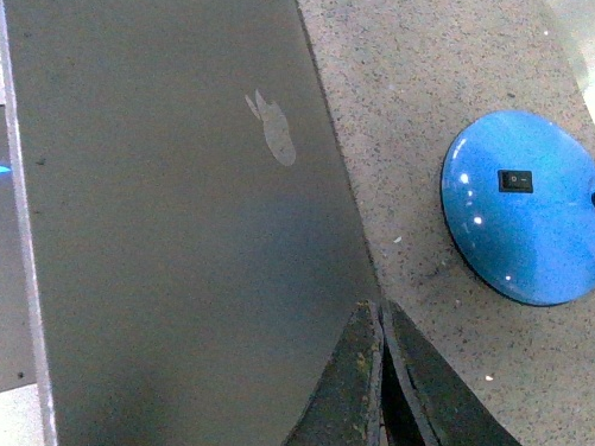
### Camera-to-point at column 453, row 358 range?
approximately 28.1cm

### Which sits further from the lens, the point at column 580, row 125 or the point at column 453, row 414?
the point at column 580, row 125

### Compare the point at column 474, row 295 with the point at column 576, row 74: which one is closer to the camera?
the point at column 474, row 295

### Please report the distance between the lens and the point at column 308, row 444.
approximately 6.2cm

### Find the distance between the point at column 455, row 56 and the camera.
approximately 35.0cm

